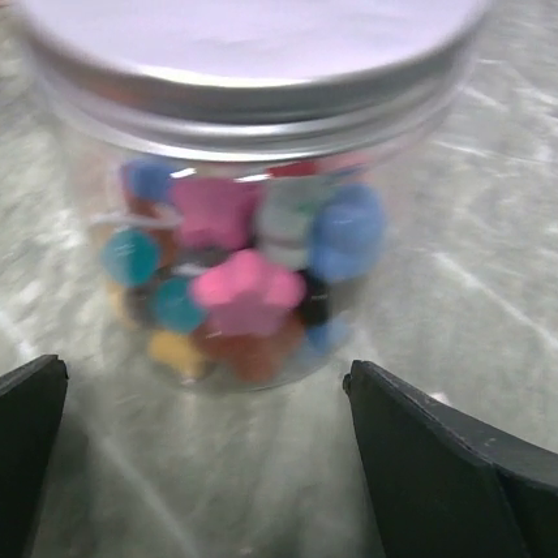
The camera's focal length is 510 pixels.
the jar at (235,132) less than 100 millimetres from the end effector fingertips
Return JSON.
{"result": true}
